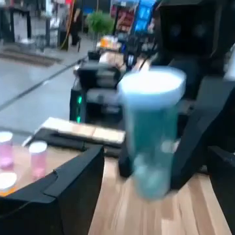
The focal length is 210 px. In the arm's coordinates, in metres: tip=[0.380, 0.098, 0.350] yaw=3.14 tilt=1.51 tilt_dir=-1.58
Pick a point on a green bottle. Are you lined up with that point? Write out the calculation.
Green bottle: at (152, 130)
Where the gripper would land, going straight down: (159, 156)
Gap right in the picture: about -0.007 m
Gap up in the picture: about -0.008 m, after correcting for the viewing angle (in raw pixels, the point is above the landing spot)
Picture right, in the arm's axes = (cos(yaw), sin(yaw)) = (cos(3.14), sin(3.14)) = (-1.000, 0.002)
Picture up, in the arm's axes = (-sin(yaw), cos(yaw)) = (-0.002, -1.000)
Move = gap right * picture right + gap up * picture up = -0.007 * (-1.000, 0.002) + (-0.008) * (-0.002, -1.000) = (0.007, 0.008) m
New position = tip + move = (0.380, 0.098) + (0.007, 0.008) = (0.387, 0.106) m
Distance to move = sqrt(0.007^2 + 0.008^2) = 0.011 m
Lined up (within 0.02 m)? 0.011 < 0.02, so yes
